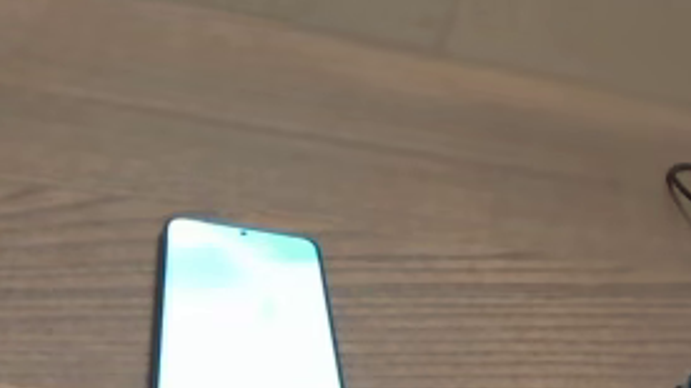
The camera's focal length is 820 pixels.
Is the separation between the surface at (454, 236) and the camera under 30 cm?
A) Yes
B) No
B
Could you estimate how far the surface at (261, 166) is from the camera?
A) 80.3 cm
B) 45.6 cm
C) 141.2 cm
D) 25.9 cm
B
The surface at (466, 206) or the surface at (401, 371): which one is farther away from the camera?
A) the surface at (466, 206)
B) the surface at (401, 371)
A
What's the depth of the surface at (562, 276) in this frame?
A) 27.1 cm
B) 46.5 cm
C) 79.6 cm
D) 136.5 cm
B
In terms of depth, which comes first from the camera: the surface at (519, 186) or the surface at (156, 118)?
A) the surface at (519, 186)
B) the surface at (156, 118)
B
